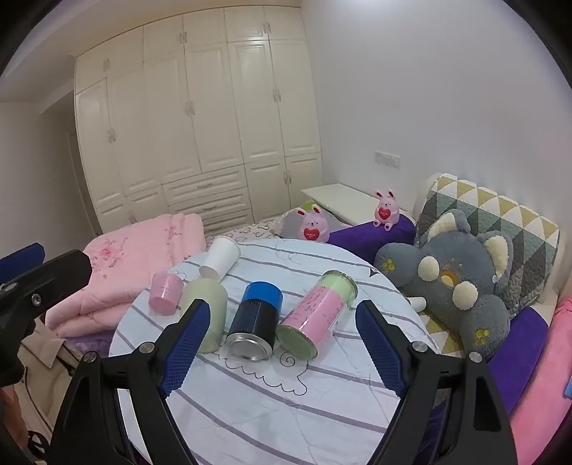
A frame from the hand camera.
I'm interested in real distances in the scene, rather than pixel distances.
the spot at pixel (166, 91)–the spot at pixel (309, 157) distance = 151.4 centimeters
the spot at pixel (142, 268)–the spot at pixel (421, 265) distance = 114.3 centimeters
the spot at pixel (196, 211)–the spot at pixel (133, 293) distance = 132.0 centimeters
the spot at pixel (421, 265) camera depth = 67.5 centimeters
